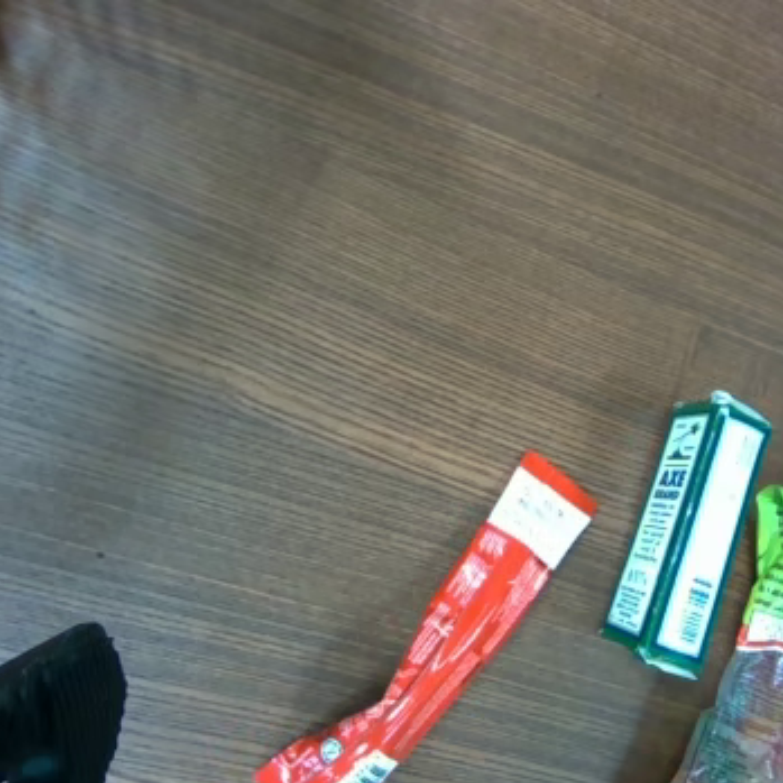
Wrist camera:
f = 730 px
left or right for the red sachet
Left
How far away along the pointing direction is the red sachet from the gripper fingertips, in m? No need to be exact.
0.09m
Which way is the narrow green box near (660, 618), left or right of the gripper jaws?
Right
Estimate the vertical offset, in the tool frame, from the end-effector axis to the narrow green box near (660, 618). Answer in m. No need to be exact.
0.11m down
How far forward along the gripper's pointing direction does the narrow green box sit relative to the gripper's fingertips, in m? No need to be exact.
0.12m
